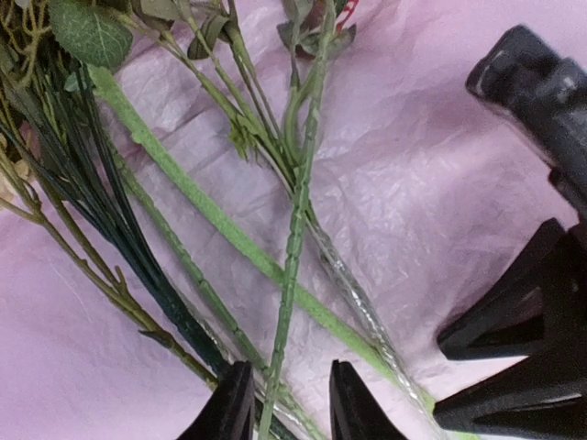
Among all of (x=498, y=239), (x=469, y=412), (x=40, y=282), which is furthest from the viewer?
(x=40, y=282)

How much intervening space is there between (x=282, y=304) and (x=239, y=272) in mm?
25

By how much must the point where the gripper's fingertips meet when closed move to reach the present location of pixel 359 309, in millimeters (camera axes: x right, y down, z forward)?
(31, -9, 43)

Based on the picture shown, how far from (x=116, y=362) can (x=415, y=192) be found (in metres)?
0.186

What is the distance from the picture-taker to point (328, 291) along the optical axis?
13.9 cm

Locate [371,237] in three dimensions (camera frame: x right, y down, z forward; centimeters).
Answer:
(3.6, 1.0, 13.8)

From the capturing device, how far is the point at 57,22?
99 mm

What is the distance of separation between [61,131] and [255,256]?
12.6 centimetres

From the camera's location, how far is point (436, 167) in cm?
13.5

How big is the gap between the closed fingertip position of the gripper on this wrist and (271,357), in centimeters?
5.0

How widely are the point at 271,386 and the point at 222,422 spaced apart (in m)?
0.086

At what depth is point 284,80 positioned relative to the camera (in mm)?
141

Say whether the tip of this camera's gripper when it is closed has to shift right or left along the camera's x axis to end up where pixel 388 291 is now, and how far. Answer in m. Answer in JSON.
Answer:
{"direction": "right", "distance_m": 0.044}

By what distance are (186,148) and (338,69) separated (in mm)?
82

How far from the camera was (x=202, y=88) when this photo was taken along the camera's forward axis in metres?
0.145

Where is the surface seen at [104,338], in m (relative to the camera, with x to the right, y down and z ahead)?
(-0.108, 0.071, 0.150)

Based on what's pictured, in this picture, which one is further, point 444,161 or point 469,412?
point 444,161

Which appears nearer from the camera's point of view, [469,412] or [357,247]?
[469,412]

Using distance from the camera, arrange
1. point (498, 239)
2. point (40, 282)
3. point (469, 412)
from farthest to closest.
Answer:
point (40, 282) > point (498, 239) > point (469, 412)

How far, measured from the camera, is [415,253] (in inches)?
5.33

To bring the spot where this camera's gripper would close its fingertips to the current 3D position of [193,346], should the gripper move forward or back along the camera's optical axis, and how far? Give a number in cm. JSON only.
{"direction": "forward", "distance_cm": 3.0}

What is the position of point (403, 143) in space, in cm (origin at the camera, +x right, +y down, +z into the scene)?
(5.1, -3.3, 13.3)

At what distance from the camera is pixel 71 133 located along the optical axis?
0.443ft

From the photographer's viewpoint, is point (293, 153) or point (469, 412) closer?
point (469, 412)

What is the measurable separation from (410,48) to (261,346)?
0.166m

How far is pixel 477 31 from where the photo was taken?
136mm

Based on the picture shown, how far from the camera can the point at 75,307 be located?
0.152 metres
